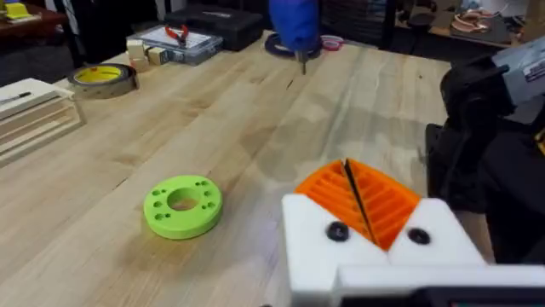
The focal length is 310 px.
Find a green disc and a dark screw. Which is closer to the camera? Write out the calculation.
Green disc: at (182, 203), depth ~ 37.8 cm
Dark screw: at (337, 233), depth ~ 13.3 cm
Compare the depths: 13.3 < 37.8
Answer: dark screw
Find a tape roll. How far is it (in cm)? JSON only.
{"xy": [100, 81], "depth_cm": 60.3}
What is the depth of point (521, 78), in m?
0.350
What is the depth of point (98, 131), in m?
0.490
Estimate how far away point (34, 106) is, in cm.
45.6
